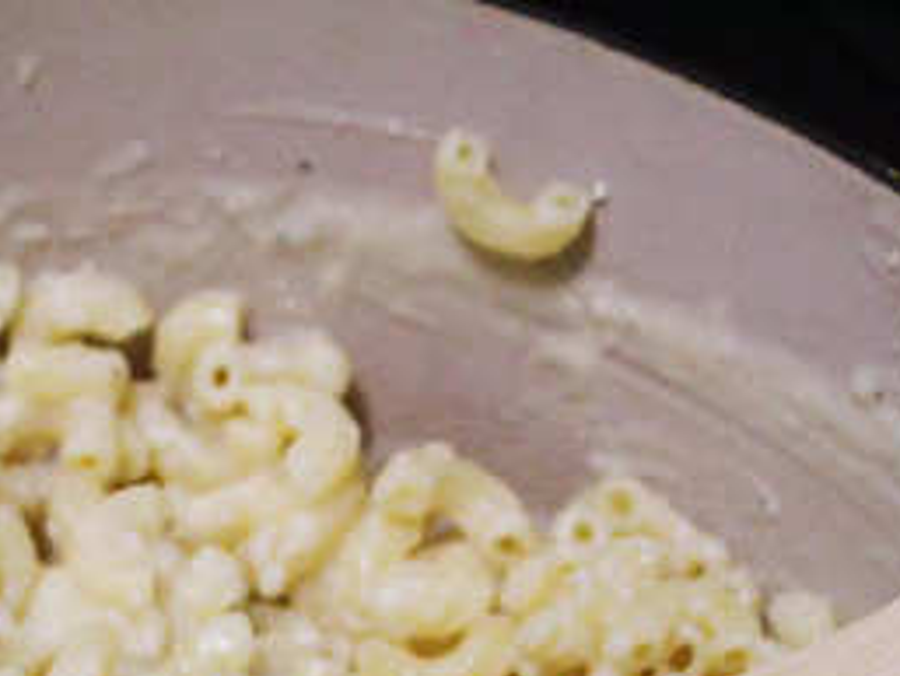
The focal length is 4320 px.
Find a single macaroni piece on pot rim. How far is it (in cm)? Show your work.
Position in the image: (502, 208)
Edge pixels: (435, 166), (576, 239)
Apparent size = √((576 − 435)² + (239 − 166)²) = 159 px
Physical size ≈ 2.2 cm
Distance from the camera = focal length × physical size ÷ apparent size = 4320 × 2.2 ÷ 159 = 59.8 cm
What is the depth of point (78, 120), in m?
0.607
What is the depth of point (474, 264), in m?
0.614
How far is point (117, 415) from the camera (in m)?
0.620
